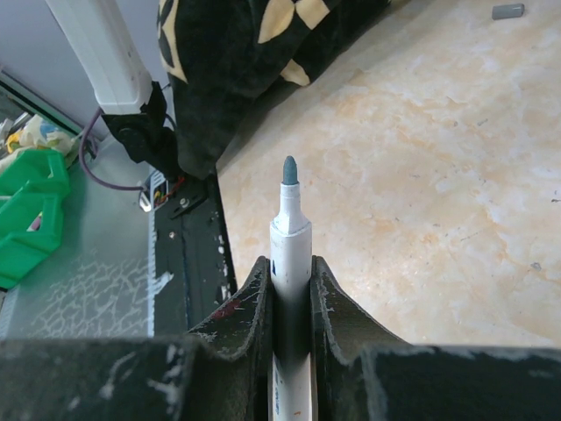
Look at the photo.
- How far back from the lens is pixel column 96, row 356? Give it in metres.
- 0.035 metres
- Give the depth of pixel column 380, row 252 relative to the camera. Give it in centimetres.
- 35.3 centimetres
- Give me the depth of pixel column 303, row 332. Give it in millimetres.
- 120 millimetres
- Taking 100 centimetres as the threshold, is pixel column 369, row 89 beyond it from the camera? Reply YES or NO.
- NO
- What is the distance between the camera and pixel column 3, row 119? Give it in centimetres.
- 134.7 centimetres
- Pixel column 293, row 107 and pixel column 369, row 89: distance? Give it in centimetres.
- 11.9 centimetres
